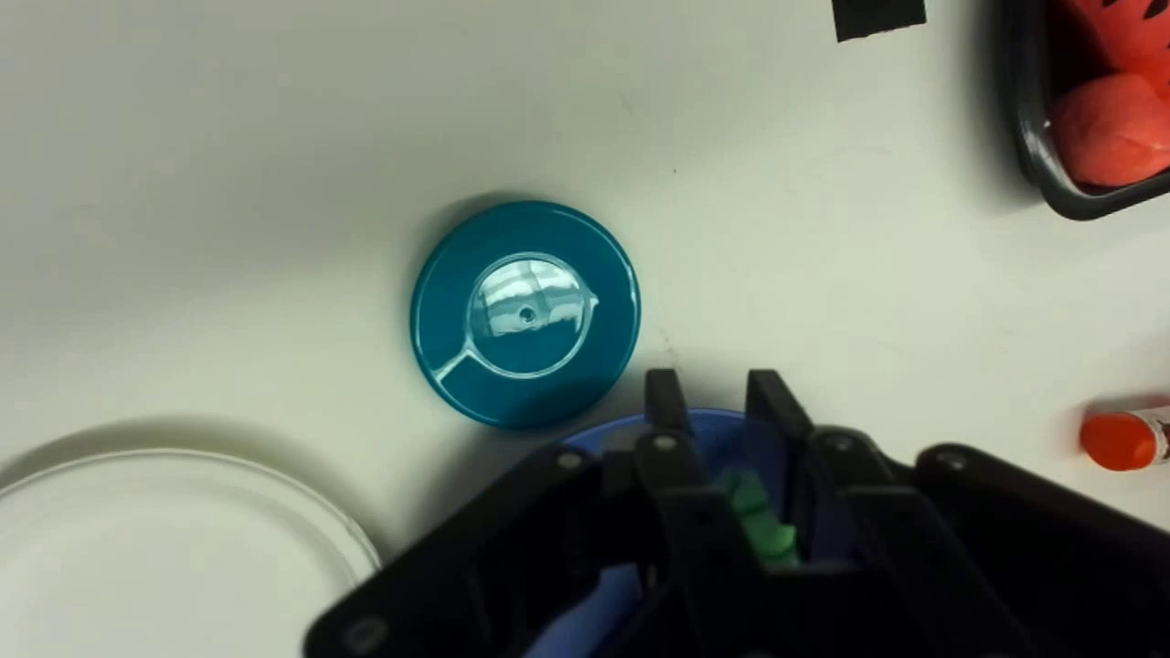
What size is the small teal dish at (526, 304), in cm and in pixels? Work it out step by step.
Physical size ≈ 9.7 cm
Opposite edges: (410, 314), (639, 314)
Size in the image = 639 - 410 = 229 px
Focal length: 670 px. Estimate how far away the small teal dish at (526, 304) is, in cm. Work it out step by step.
Distance from the camera = focal length × physical size / size in the image = 670 × 9.7 / 229 = 28.4 cm
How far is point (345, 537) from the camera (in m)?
0.280
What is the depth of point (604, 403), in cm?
31.1
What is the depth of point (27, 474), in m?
0.249
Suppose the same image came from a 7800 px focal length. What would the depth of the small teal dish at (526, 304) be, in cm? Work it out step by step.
Distance from the camera = focal length × physical size / size in the image = 7800 × 9.7 / 229 = 330.4 cm
